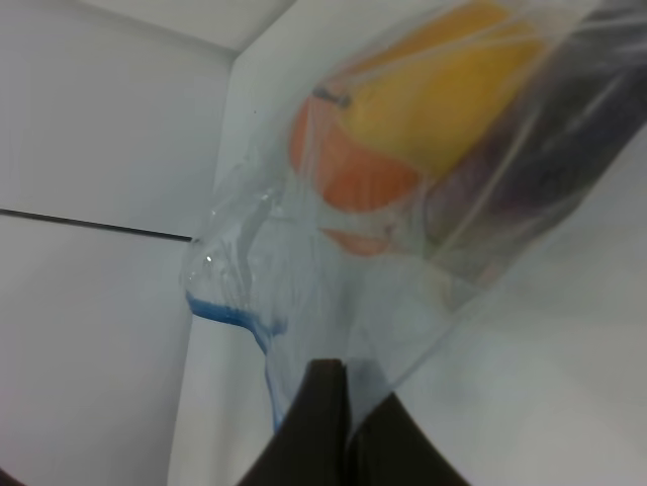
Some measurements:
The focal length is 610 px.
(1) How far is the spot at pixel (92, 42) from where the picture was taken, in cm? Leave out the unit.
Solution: 66.4
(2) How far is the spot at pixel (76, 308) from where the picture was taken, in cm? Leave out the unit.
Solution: 66.9
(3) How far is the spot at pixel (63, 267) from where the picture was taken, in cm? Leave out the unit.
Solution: 66.2
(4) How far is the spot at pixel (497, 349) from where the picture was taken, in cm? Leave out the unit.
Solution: 25.0
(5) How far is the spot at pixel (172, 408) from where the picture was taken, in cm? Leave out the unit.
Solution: 72.2
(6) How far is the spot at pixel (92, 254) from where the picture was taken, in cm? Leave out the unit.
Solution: 67.4
